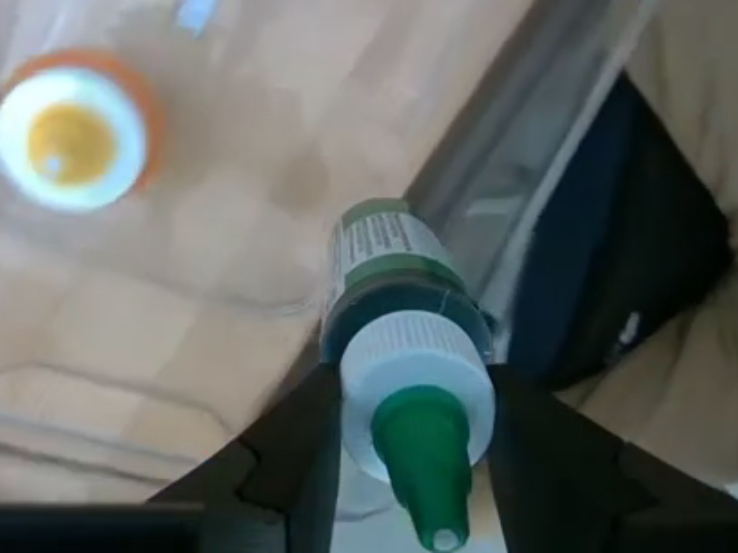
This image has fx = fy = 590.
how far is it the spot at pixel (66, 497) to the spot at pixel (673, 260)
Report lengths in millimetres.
331mm
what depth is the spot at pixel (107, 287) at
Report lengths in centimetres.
22.2cm
